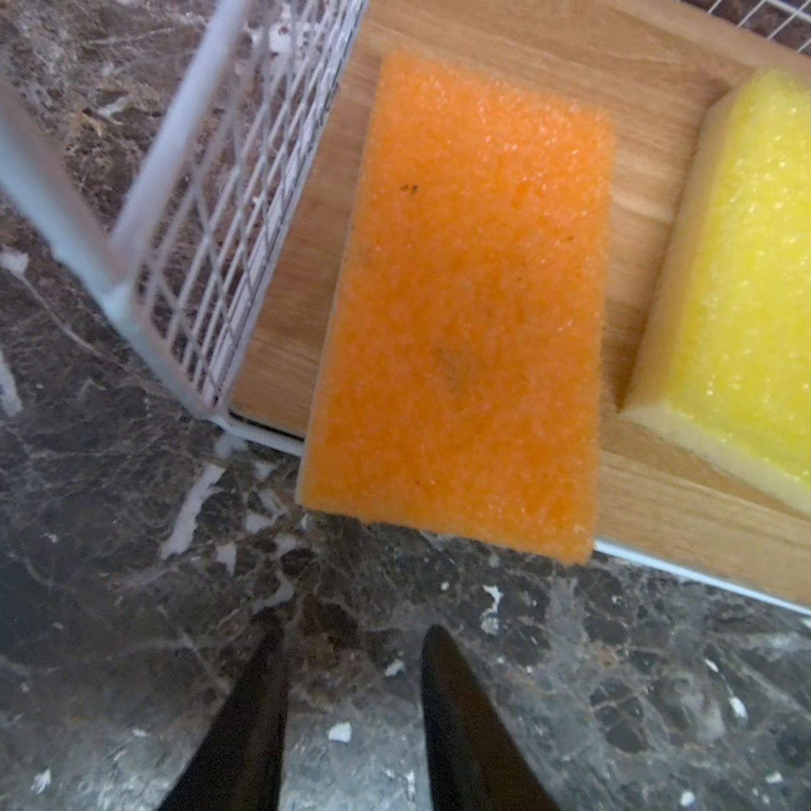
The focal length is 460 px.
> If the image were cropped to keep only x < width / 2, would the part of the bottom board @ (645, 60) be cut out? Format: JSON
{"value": "yes"}
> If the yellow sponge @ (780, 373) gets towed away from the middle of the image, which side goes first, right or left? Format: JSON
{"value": "right"}
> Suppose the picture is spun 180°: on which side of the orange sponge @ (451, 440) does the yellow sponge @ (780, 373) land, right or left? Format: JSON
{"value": "left"}
